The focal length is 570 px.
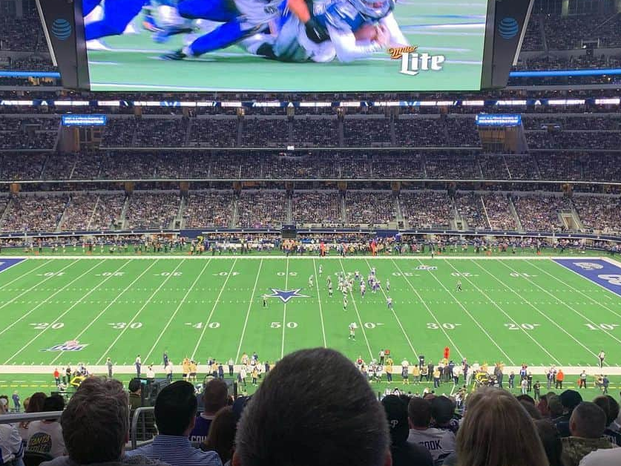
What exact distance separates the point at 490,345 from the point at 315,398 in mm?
26076

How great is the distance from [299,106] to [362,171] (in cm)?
942

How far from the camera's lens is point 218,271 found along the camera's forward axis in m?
38.8

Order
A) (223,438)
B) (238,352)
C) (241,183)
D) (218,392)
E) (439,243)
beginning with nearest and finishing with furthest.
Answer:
1. (223,438)
2. (218,392)
3. (238,352)
4. (439,243)
5. (241,183)

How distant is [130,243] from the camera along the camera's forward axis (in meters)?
47.7

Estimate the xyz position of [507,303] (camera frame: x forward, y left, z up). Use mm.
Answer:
(31942, -10847, -3857)

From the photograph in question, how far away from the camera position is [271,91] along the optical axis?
3933 centimetres

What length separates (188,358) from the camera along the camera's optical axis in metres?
24.1

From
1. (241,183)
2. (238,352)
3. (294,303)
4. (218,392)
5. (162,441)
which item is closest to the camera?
(162,441)

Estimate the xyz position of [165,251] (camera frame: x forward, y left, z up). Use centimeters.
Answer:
(4476, 1139, -143)

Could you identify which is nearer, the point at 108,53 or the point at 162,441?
the point at 162,441

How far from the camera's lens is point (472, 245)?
47.6m

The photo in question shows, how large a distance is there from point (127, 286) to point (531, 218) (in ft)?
115

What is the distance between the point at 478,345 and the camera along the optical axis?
84.8 ft

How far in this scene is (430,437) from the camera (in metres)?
6.02

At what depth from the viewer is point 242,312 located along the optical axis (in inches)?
1182

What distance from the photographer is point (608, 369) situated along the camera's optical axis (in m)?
23.3

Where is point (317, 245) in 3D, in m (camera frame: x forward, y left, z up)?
(45.48, -0.51, -1.03)

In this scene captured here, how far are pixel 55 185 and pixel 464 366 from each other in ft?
148

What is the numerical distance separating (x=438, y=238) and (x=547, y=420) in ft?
146

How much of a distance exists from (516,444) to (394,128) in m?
59.1

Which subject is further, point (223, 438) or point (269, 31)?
point (269, 31)

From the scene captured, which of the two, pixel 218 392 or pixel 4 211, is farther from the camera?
pixel 4 211
